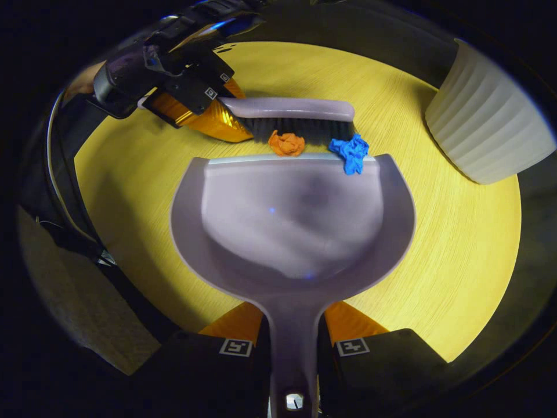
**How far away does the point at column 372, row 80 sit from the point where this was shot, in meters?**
0.241

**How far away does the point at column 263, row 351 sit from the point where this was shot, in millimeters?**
64

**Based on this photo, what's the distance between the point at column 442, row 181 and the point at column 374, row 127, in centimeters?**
12.9

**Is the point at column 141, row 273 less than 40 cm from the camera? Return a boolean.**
True

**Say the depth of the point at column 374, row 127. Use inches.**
8.3

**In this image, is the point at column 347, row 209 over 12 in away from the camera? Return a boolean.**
False

